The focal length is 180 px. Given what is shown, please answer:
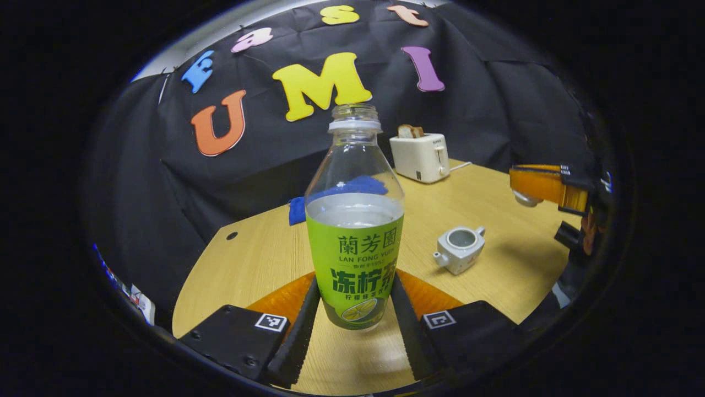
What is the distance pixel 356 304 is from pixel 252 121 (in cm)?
69.4

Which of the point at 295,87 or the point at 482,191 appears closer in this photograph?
the point at 482,191

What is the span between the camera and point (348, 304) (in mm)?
94

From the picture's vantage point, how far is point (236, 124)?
50.0cm

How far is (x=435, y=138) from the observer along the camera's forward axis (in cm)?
42.6

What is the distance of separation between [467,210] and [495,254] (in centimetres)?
16.1

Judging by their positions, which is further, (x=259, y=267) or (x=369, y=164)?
(x=259, y=267)

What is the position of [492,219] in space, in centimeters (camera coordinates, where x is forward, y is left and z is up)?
(28.0, -29.5, -4.3)

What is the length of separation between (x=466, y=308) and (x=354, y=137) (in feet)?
0.40

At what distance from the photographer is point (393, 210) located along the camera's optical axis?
8.4 cm

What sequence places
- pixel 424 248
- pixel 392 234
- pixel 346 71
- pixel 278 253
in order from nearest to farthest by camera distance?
pixel 392 234 → pixel 424 248 → pixel 278 253 → pixel 346 71

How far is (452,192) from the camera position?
43.2 cm

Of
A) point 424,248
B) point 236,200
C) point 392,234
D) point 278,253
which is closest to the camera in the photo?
point 392,234

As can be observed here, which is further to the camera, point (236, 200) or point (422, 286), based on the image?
point (236, 200)

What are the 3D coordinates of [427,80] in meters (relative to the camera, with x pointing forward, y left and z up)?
(0.513, -0.314, 0.573)

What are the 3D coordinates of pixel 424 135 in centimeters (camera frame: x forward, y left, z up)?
(48.9, -23.0, 23.6)

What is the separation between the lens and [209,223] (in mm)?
607

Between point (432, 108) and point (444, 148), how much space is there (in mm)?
318

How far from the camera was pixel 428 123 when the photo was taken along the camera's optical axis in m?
0.62

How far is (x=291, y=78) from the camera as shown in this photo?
1.527 ft

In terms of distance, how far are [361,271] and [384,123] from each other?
0.64 m

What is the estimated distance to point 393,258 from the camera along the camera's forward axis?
93 mm

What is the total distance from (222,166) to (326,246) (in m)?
0.70
